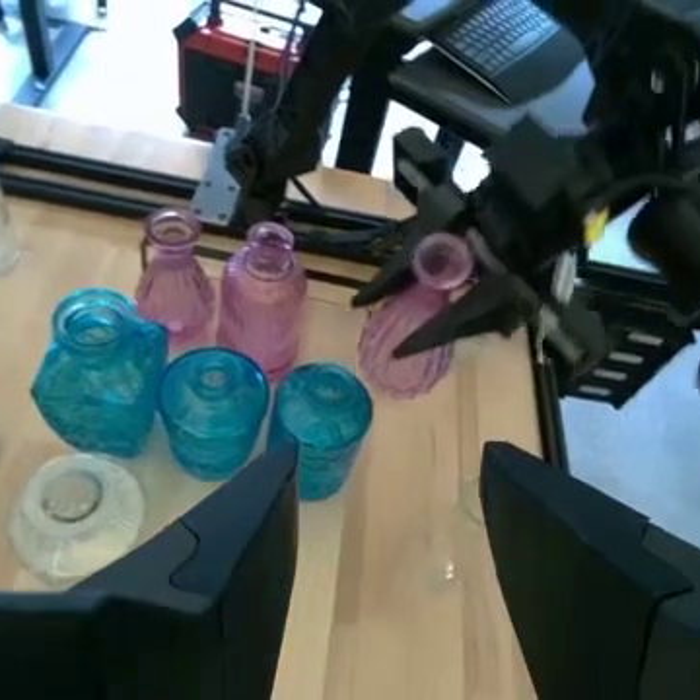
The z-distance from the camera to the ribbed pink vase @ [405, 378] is 15.6 inches.
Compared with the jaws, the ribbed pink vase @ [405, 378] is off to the right.
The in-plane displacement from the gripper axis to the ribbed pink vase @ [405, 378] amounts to 1.4 inches right and 3.7 inches down.
